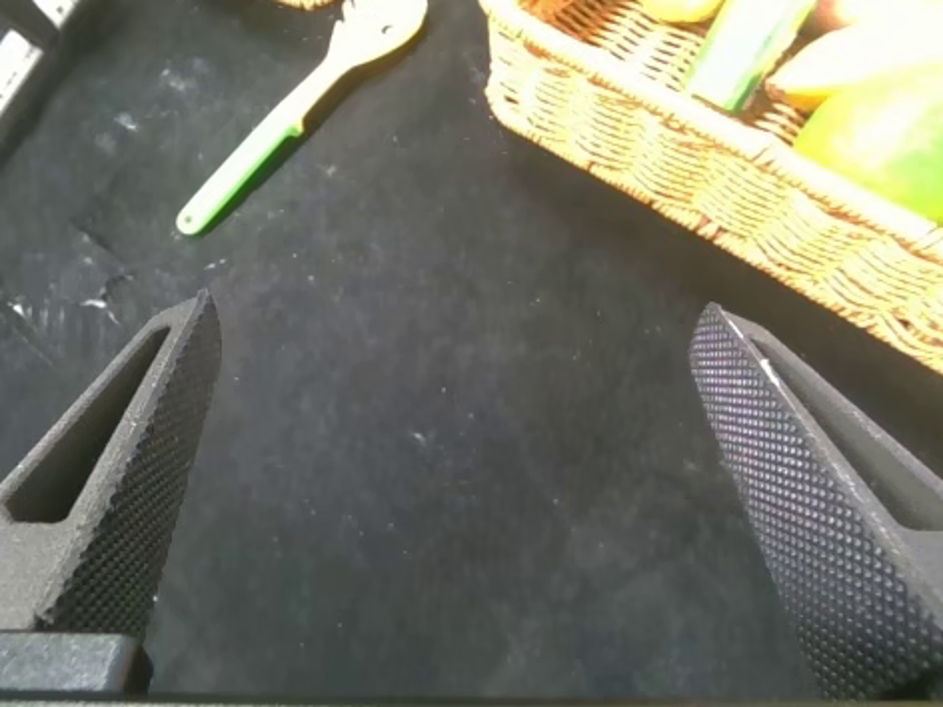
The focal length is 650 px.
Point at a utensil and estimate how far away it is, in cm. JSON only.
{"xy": [364, 28], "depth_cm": 33.9}
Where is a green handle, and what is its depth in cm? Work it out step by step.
Position in the image: (280, 126)
Edge pixels: (179, 229), (292, 116)
Span in the image = √((292 − 179)² + (229 − 116)²) = 160 px
Actual span ≈ 8.0 cm
Depth = focal length × actual span ÷ span in the image = 650 × 8.0 ÷ 160 = 32.5 cm
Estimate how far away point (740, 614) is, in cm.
23.3
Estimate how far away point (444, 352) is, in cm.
28.4
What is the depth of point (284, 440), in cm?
28.6
